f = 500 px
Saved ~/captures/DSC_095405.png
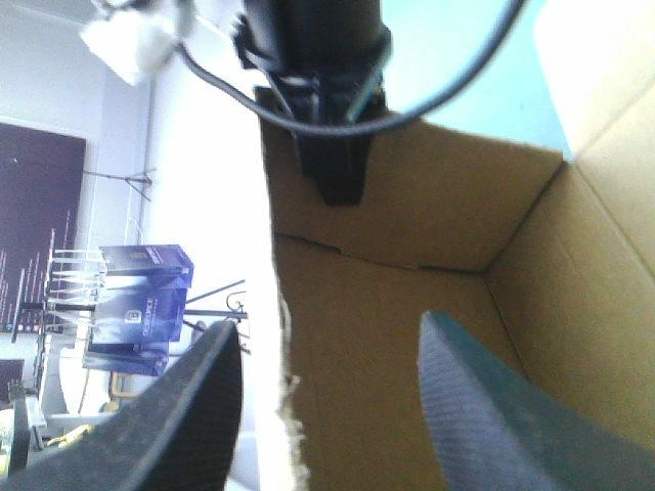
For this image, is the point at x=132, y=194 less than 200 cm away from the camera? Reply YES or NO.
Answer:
NO.
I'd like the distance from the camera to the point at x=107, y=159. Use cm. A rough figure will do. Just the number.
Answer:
390
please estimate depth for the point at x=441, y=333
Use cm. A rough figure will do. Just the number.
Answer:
10
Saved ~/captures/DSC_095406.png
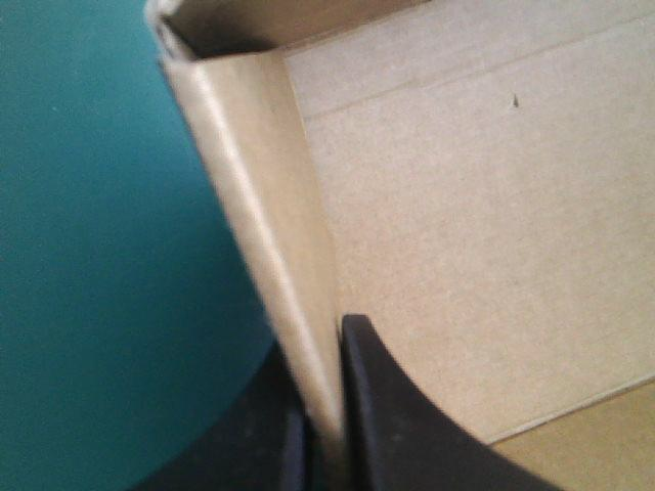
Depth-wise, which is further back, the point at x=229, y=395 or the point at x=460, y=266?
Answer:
point at x=229, y=395
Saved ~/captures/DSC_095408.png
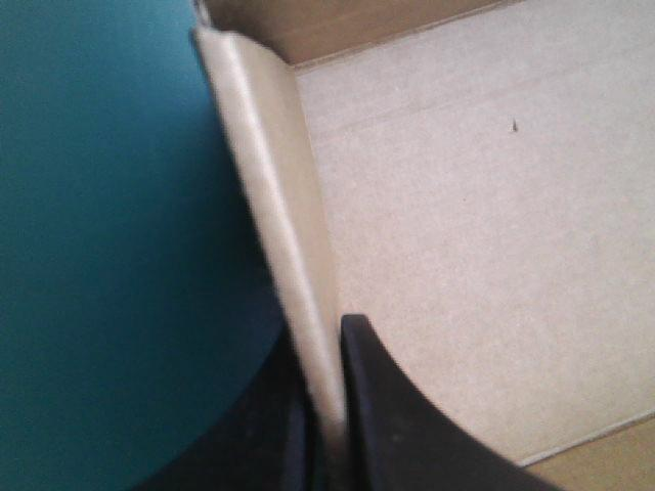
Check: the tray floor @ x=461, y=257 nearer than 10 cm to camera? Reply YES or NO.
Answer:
NO.
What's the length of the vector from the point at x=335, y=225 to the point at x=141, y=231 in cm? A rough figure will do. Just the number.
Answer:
6
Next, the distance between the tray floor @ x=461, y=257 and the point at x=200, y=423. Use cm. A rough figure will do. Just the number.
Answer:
11
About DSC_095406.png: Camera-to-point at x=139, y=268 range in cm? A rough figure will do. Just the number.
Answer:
23
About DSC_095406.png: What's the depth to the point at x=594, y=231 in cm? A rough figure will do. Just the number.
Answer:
20
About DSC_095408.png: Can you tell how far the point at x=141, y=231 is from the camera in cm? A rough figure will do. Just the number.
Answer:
17
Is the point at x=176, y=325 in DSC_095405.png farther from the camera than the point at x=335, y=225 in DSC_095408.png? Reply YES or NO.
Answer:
YES.
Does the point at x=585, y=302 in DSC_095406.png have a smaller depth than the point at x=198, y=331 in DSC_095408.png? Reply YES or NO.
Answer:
NO.
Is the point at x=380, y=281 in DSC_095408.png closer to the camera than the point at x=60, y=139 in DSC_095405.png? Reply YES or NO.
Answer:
YES.
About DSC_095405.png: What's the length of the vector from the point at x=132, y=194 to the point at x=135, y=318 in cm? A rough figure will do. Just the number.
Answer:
159
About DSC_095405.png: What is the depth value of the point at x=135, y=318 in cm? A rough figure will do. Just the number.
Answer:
262
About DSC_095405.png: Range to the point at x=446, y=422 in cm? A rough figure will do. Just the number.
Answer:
10
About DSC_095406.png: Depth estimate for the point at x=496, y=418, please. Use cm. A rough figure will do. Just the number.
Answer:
21
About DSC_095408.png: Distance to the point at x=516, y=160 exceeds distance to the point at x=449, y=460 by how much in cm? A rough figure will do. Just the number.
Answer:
12
